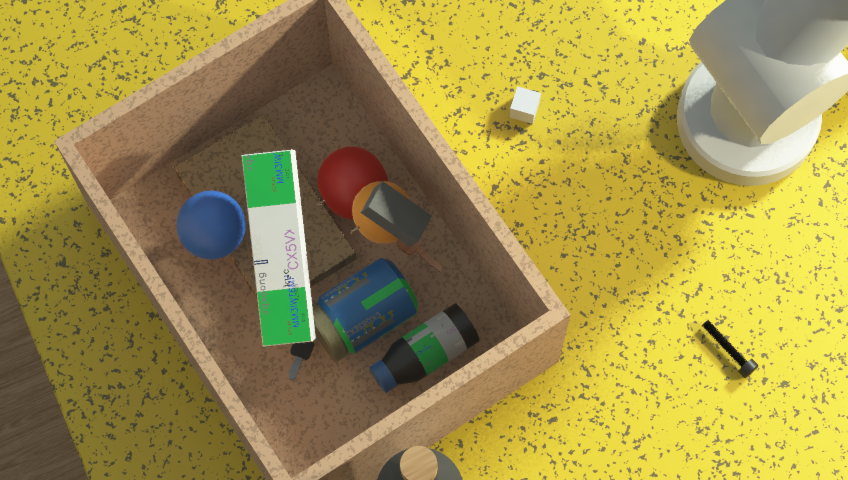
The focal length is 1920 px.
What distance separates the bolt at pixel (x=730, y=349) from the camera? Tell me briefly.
Approximately 186 centimeters.
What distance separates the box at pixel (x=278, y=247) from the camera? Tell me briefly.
Approximately 178 centimeters.
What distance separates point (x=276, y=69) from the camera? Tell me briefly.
Approximately 189 centimeters.
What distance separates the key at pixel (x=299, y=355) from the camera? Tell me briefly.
Approximately 187 centimeters.
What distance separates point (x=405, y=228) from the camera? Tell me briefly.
Approximately 179 centimeters.
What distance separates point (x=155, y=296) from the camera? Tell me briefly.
Approximately 172 centimeters.
